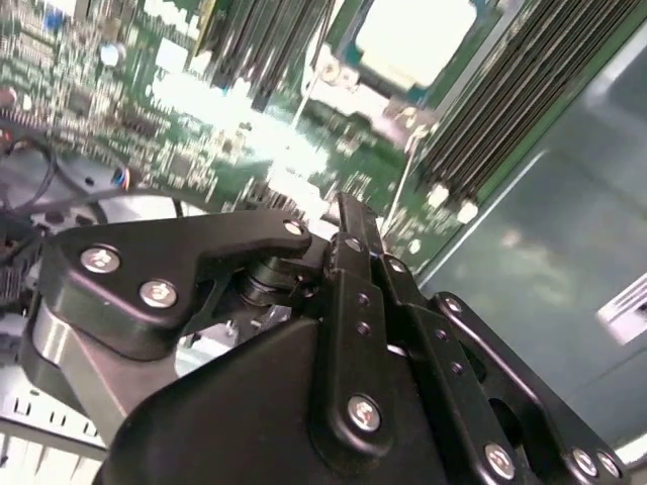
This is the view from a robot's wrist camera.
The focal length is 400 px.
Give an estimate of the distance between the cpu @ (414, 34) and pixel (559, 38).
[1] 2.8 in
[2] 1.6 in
[1] 2.8 in
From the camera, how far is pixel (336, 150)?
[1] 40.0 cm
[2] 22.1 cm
[2] 22.1 cm
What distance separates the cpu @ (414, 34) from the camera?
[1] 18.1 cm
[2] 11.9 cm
[1] 18.1 cm
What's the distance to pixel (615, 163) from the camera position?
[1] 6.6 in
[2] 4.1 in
[1] 6.6 in
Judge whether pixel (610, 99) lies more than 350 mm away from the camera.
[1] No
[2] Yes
[1] No
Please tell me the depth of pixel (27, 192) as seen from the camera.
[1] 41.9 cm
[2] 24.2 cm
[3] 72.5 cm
[2] 24.2 cm
